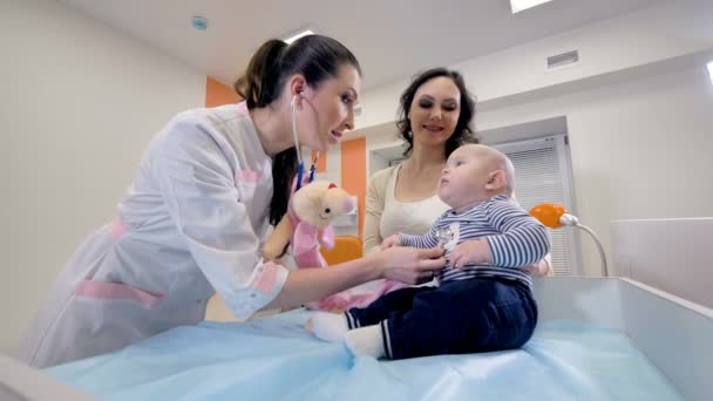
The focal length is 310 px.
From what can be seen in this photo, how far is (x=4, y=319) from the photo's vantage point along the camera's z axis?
1708 mm

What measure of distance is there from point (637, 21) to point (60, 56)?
12.4ft

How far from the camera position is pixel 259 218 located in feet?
3.16

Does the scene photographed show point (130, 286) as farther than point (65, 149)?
No

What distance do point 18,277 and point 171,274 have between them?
5.84 ft

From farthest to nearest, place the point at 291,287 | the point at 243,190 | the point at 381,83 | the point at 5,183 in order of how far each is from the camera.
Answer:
the point at 381,83 → the point at 5,183 → the point at 243,190 → the point at 291,287

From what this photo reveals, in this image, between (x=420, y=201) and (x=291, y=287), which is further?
(x=420, y=201)

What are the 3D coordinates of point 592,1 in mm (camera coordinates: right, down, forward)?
(1533, -1290, 2014)

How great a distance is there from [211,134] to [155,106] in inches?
88.8

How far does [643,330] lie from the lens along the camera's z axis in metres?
0.67

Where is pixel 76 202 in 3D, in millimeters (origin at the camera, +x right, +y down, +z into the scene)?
(-1827, 11, 2027)

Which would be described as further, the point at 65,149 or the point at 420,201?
the point at 65,149

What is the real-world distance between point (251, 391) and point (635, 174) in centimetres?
264

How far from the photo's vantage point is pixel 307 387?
49 centimetres

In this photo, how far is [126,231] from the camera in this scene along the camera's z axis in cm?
79

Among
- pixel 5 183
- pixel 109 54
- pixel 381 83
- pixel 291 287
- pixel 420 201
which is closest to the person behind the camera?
pixel 291 287

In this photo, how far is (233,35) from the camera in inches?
93.4

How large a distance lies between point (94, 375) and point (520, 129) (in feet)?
9.77

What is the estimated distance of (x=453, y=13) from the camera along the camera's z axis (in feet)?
6.95

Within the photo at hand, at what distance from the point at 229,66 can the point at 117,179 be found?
51.9 inches

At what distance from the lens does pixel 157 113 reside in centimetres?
250

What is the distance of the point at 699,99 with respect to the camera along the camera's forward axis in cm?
200

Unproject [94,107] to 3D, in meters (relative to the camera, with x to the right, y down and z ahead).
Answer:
(-1.80, -0.64, 2.13)
